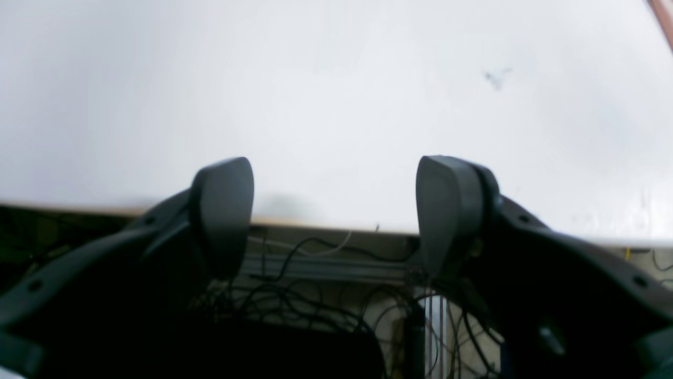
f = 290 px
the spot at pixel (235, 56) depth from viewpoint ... 197 millimetres.
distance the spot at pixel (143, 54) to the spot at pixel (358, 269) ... 763 millimetres.
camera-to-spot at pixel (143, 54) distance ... 203 millimetres.
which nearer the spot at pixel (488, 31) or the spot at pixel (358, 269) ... The spot at pixel (488, 31).
